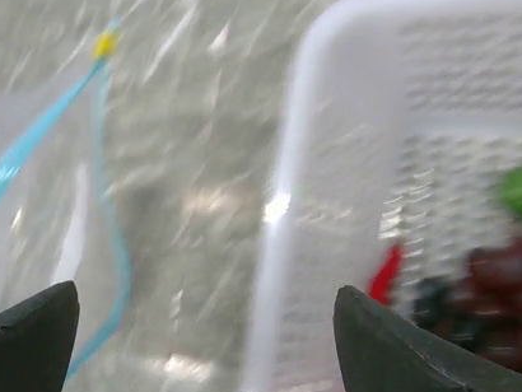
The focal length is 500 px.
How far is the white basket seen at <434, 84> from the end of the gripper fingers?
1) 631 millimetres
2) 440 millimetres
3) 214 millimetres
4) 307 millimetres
3)
